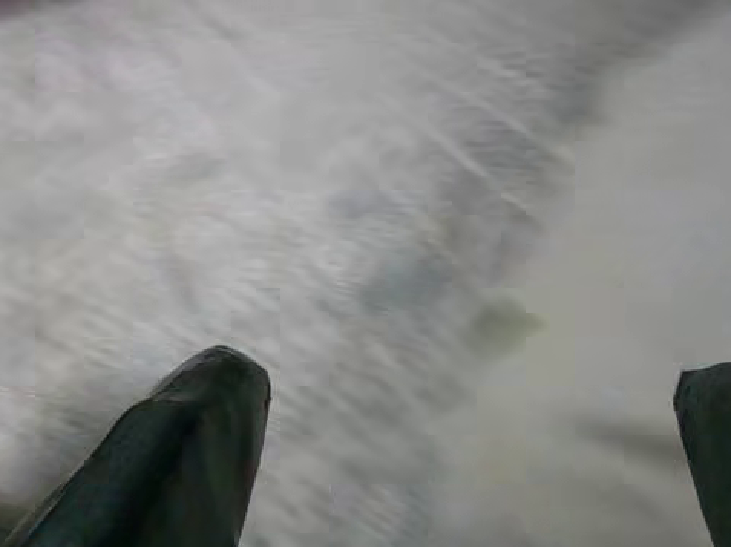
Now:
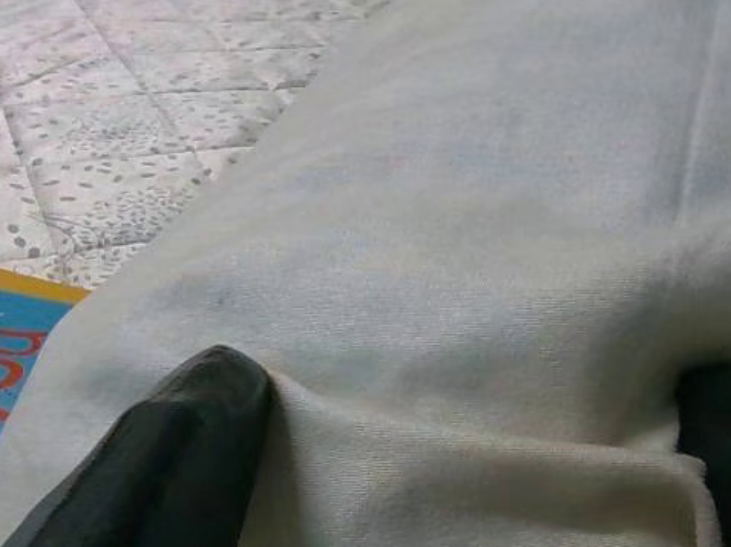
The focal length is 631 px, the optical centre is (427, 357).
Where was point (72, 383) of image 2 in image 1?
[575, 415]
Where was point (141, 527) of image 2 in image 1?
on the gripper
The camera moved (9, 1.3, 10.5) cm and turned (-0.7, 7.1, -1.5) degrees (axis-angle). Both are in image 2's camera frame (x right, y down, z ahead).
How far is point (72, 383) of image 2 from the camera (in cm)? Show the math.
Same point in image 1: (575, 415)
Lens distortion: small
With the camera's turn undone = (575, 415) rotated by (0.7, -7.1, 1.5) degrees = (493, 409)
Parallax in x = 493 - 72 = 421 px
Pixels from centre = 493 - 427 = 66 px
Depth = (focal length * move right - pixels from centre * move ahead) / parallax = (631 * 9 - 66 * 10.5) / 421 = (5679 - 693) / 421 = 4986 / 421 = 11.8 cm
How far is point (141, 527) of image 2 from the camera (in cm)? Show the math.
Same point in image 1: it moves with the camera, so can't triangulate
Depth by eye ≈ 6.0 cm
